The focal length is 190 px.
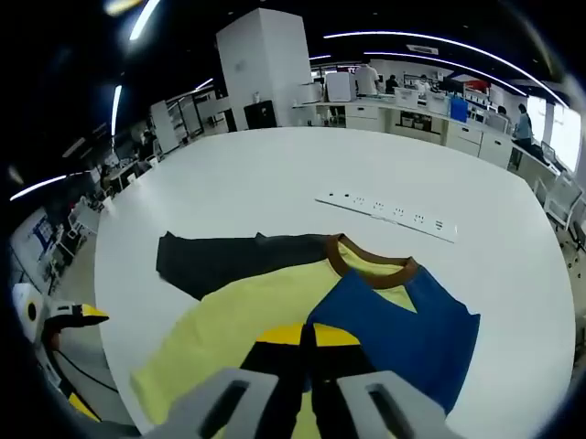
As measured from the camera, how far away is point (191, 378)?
0.533 ft

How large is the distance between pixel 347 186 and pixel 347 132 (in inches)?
20.07

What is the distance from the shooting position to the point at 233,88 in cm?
219.2

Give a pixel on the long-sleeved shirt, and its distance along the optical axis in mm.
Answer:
(230, 319), 225 mm

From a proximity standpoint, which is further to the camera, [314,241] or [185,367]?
[314,241]

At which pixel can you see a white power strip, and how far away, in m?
[385, 215], 0.338 m

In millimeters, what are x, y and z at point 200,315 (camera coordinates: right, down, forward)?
(-147, 116, 230)

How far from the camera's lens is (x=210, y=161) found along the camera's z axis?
0.771 m

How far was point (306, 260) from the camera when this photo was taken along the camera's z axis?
11.23 inches

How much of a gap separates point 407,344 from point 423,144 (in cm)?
76.8

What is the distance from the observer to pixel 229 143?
0.980 m

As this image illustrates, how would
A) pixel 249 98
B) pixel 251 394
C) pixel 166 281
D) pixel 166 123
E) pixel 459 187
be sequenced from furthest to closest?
pixel 166 123 > pixel 249 98 > pixel 459 187 > pixel 166 281 > pixel 251 394

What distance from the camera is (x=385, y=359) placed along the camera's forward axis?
0.154 meters

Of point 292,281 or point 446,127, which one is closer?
point 292,281

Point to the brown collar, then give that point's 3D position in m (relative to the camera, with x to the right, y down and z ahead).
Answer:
(371, 266), at (0.095, 0.046, 0.256)

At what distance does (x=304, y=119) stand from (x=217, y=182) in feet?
8.193

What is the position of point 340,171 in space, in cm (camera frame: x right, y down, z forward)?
(9.7, -16.7, 48.8)

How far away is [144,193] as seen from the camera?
28.04 inches

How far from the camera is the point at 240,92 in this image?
2.195 m

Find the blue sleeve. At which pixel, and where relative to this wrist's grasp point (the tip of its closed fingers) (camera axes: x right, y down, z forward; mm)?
(403, 329), offset (102, 54, 52)

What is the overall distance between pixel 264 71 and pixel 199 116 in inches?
177.27

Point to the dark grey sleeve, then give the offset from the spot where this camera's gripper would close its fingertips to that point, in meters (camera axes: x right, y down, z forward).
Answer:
(230, 262), offset (-0.134, -0.009, 0.175)
